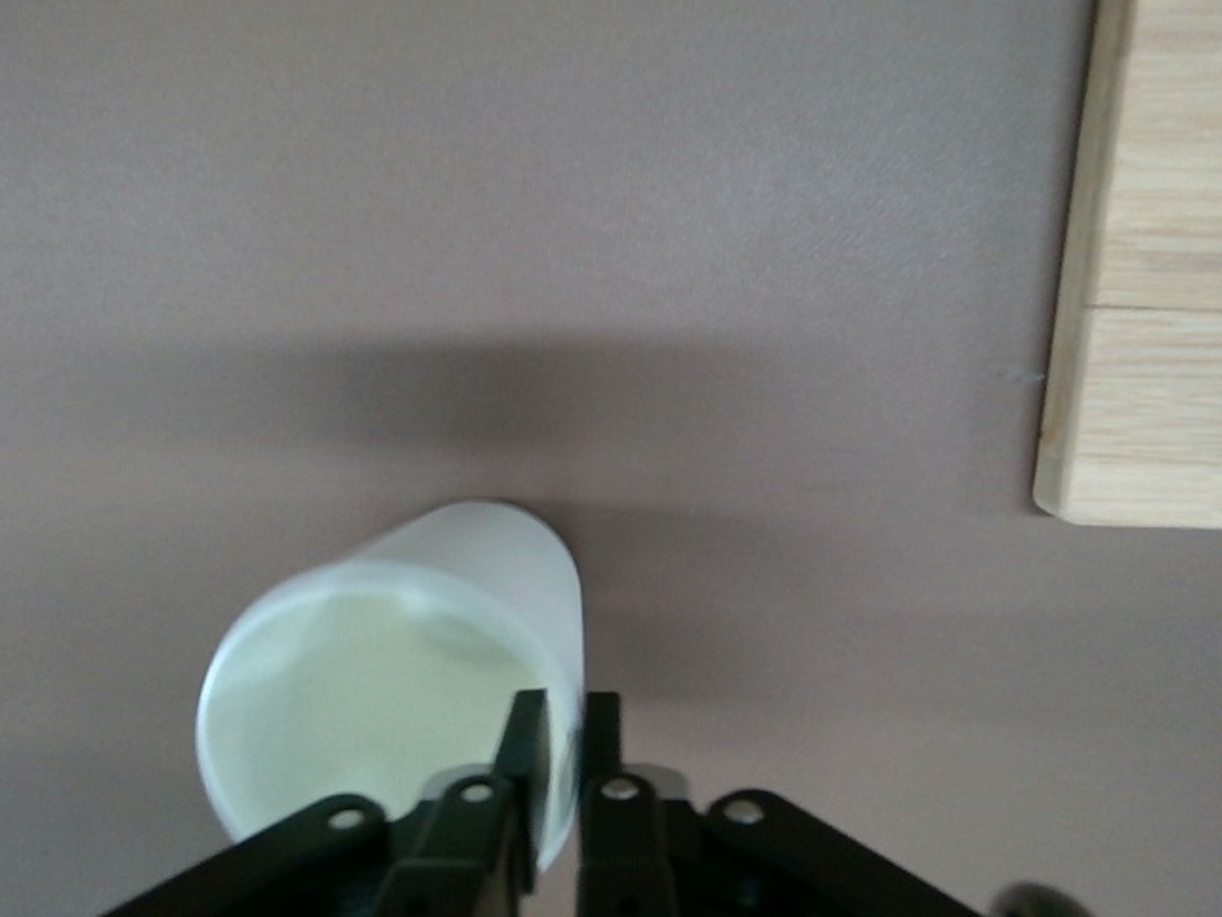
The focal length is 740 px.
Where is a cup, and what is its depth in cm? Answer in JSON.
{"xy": [382, 696], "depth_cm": 18.9}
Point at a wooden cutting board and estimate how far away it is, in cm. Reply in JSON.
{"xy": [1144, 287], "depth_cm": 17.7}
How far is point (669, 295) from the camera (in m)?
0.19
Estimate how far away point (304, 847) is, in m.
0.10
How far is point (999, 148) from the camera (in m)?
0.18
